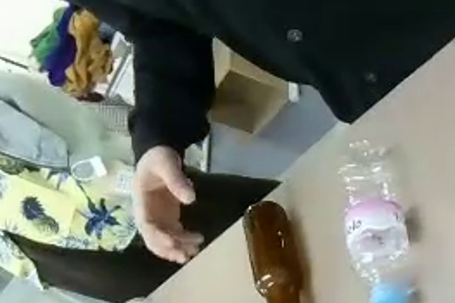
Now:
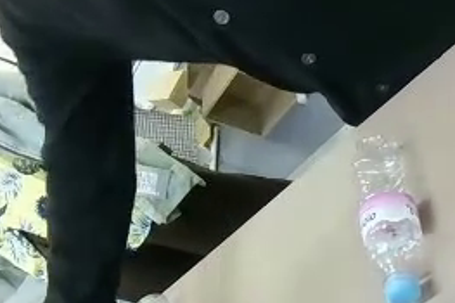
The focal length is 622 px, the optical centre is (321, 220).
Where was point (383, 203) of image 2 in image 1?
[369, 210]
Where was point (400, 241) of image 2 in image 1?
[386, 250]
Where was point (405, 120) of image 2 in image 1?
[393, 124]
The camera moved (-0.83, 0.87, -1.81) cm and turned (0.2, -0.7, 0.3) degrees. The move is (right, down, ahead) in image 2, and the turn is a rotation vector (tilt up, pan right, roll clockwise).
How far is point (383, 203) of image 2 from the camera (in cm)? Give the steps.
In image 1: (369, 210)
Lens distortion: small
Without the rotation = (369, 210) rotated by (-0.2, 0.7, -0.3) degrees = (377, 212)
Parallax in y = 212 − 203 = 9 px, too small to triangulate
Depth ≈ 55.7 cm
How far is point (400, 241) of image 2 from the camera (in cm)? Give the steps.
In image 1: (386, 250)
Lens distortion: small
Without the rotation = (386, 250) rotated by (-0.2, 0.7, -0.3) degrees = (394, 252)
Parallax in y = 252 − 241 = 11 px
Pixels from centre = 252 − 220 = 32 px
Depth = (focal length × move down − pixels from centre × move ahead) / parallax = (622 × 0.87 − 32 × (-1.81)) / 11 = (541.14 − (-57.92)) / 11 = 599.06 / 11 = 54.5 cm
